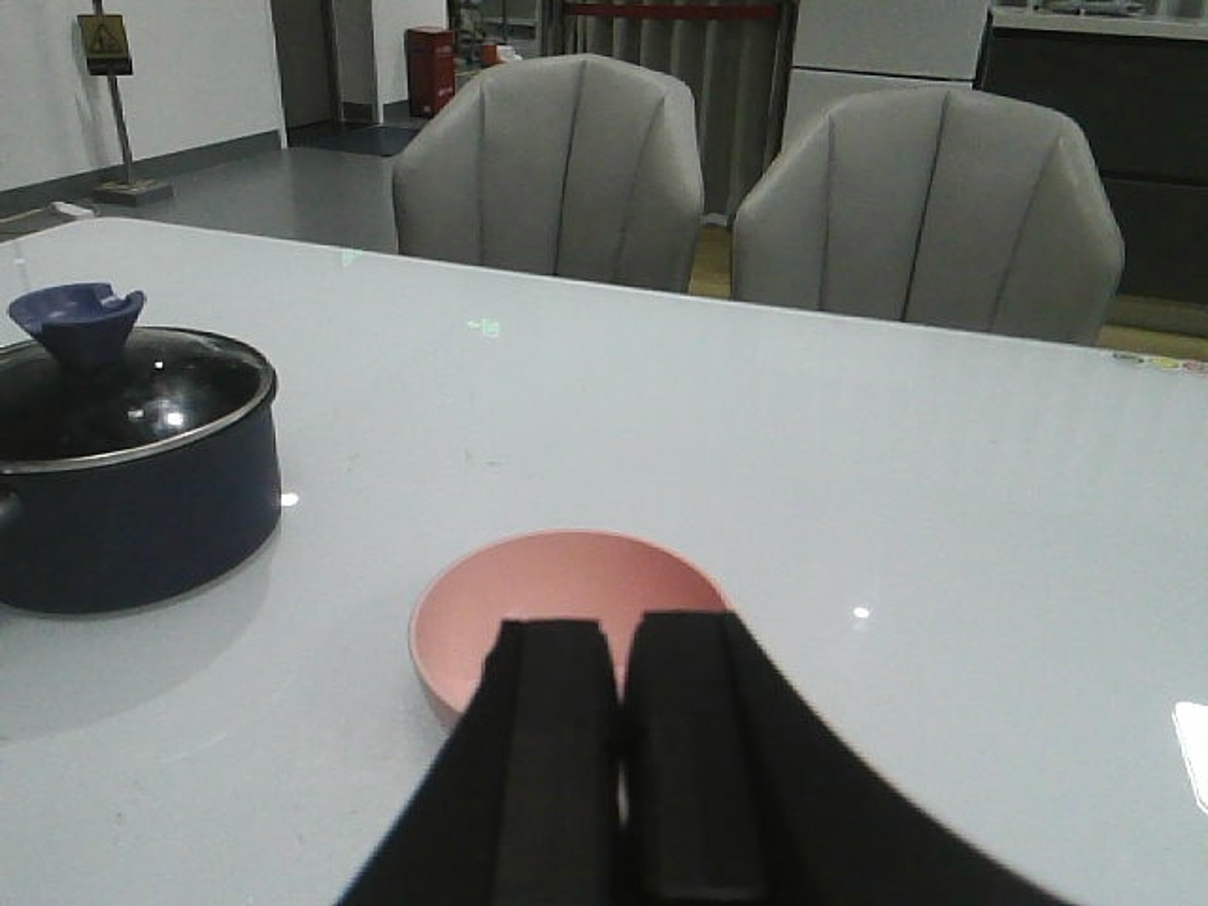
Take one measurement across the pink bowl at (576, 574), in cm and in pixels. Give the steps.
Physical size ≈ 13.5 cm
Edge pixels: (412, 649), (703, 575)
Apparent size = sqrt((703 - 412)^2 + (649 - 575)^2) = 300 px
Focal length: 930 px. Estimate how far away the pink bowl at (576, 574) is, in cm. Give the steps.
Distance from the camera = focal length * physical size / apparent size = 930 * 13.5 / 300 = 41.9 cm
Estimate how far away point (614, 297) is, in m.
0.945
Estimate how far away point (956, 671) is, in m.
0.456
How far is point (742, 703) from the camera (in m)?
0.094
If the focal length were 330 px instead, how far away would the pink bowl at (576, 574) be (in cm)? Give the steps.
Distance from the camera = focal length * physical size / apparent size = 330 * 13.5 / 300 = 14.8 cm
